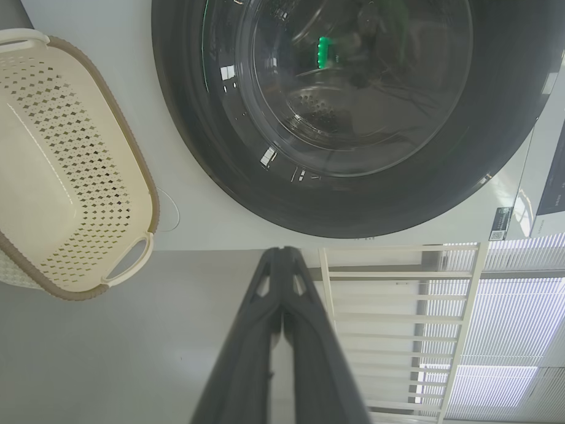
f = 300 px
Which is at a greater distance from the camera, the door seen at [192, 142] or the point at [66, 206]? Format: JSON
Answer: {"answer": "point at [66, 206]"}
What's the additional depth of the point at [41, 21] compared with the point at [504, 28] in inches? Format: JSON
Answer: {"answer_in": 4.5}
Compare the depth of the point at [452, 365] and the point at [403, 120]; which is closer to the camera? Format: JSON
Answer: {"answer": "point at [403, 120]"}
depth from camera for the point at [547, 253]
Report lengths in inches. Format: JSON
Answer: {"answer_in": 55.4}
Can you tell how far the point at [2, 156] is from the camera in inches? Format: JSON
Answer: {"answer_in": 15.4}
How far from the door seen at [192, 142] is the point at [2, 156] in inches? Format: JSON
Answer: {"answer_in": 9.9}
